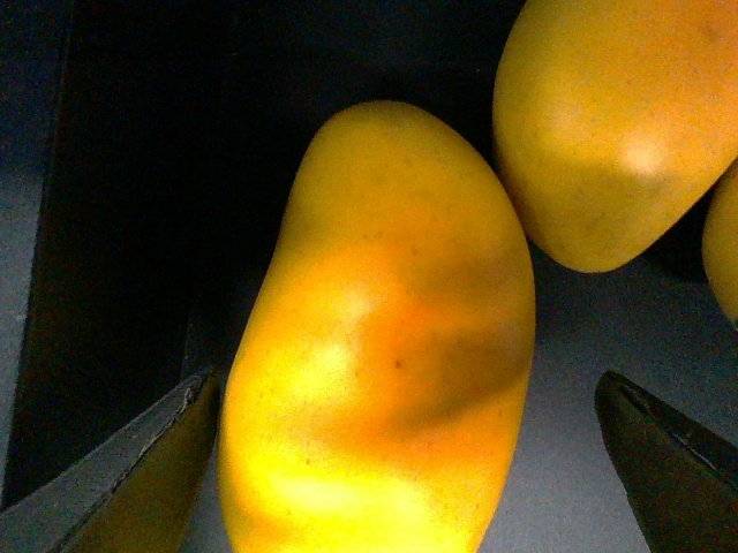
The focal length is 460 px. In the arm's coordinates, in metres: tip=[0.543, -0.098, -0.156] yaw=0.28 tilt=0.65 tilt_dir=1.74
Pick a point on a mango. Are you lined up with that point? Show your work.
Mango: at (376, 300)
Going straight down, the gripper lands at: (405, 384)
Gap right in the image ≈ -0.009 m
Gap up in the image ≈ 0.016 m
Image right, in the arm's axes = (cos(yaw), sin(yaw)) = (cos(0.28), sin(0.28)) = (0.961, 0.276)
Image up, in the arm's axes = (-sin(yaw), cos(yaw)) = (-0.276, 0.961)
Move = gap right × image right + gap up × image up = -0.009 × (0.961, 0.276) + 0.016 × (-0.276, 0.961) = (-0.013, 0.013) m
Goal = tip + move = (0.543, -0.098) + (-0.013, 0.013) = (0.530, -0.085) m
Length of the move = √((-0.013)² + 0.013²) = 0.018 m
Lined up (within 0.02 m)? 0.018 < 0.02, so yes
